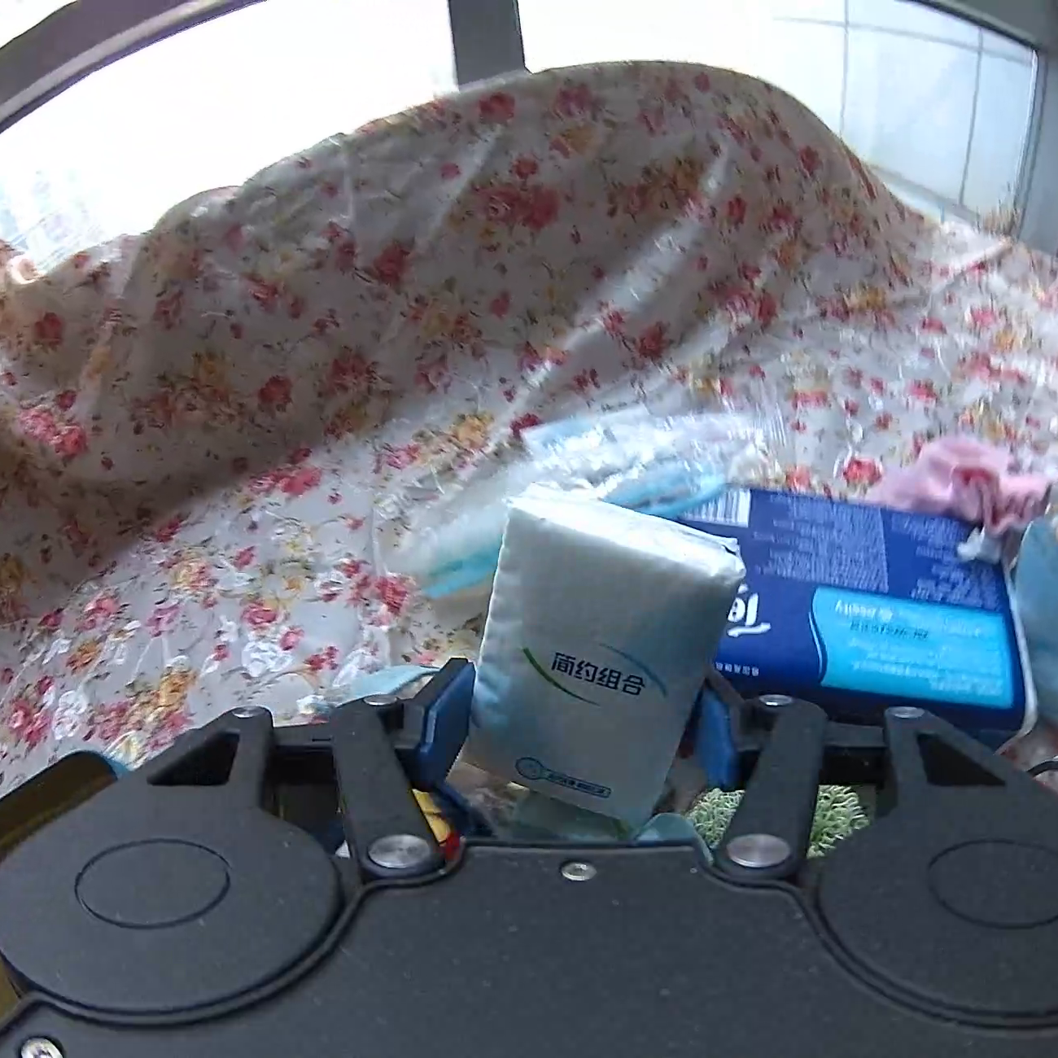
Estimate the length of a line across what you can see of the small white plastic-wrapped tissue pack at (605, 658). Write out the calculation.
Real span ≈ 4.4 cm
Edge pixels: (488, 618), (698, 691)
Span in the image = sqrt((698 - 488)^2 + (691 - 618)^2) = 222 px
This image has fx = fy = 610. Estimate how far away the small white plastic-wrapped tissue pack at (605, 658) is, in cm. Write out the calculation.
Distance = focal length * real span / span in the image = 610 * 4.4 / 222 = 12.1 cm
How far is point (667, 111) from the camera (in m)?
0.361
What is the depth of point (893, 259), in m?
0.451
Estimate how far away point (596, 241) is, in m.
0.375
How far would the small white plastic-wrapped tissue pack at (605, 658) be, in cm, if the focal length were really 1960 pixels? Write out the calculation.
Distance = focal length * real span / span in the image = 1960 * 4.4 / 222 = 38.8 cm
